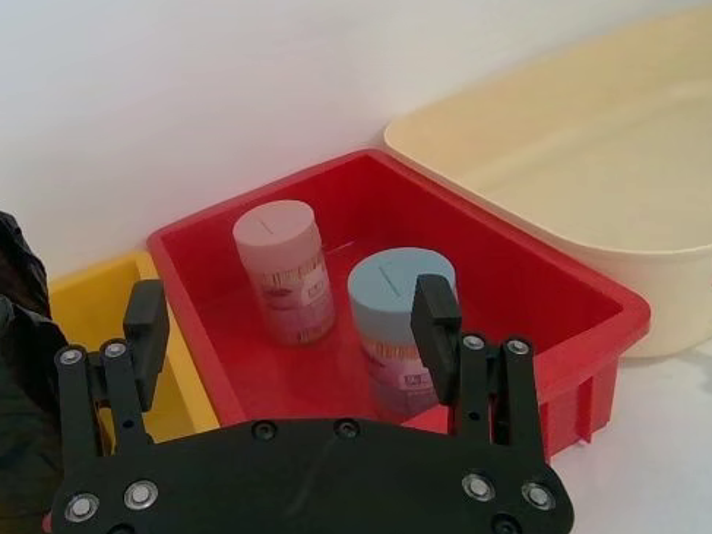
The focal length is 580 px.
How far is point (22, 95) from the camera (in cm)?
33.7
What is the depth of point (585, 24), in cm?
51.6
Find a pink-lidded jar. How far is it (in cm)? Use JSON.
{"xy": [277, 234], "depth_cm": 34.5}
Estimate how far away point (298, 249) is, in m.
0.345
